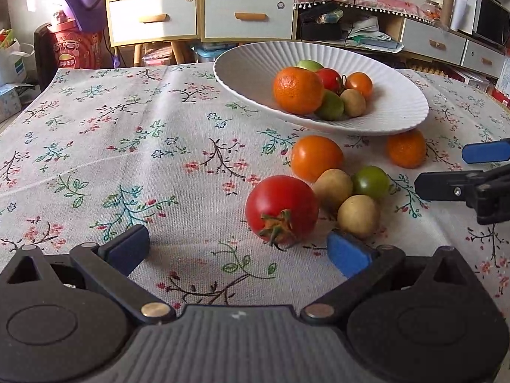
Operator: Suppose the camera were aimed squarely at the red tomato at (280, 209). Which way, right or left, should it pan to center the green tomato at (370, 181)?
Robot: right
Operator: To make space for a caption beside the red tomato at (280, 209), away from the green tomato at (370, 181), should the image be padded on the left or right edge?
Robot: left
